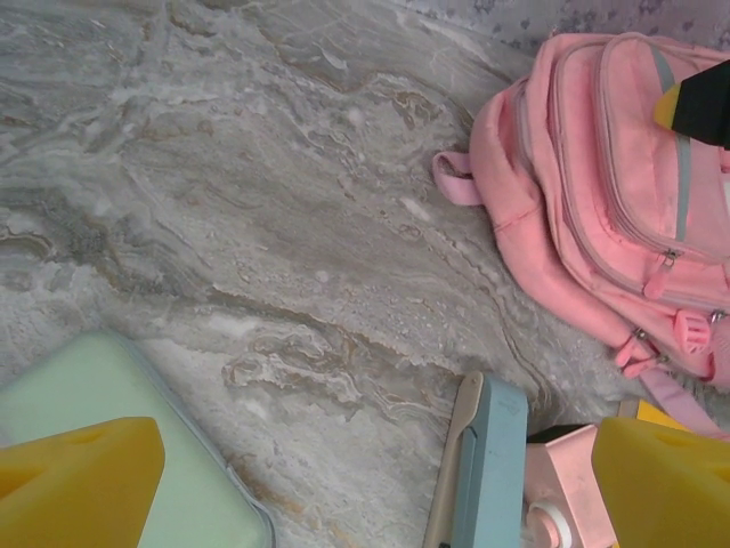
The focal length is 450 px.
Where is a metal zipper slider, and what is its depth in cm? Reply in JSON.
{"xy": [655, 288], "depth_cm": 39.8}
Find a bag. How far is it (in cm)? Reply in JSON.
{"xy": [607, 202], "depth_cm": 38.3}
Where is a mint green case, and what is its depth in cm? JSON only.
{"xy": [97, 379], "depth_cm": 25.8}
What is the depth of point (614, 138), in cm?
38.2
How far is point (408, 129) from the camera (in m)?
0.453
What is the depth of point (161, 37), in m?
0.409
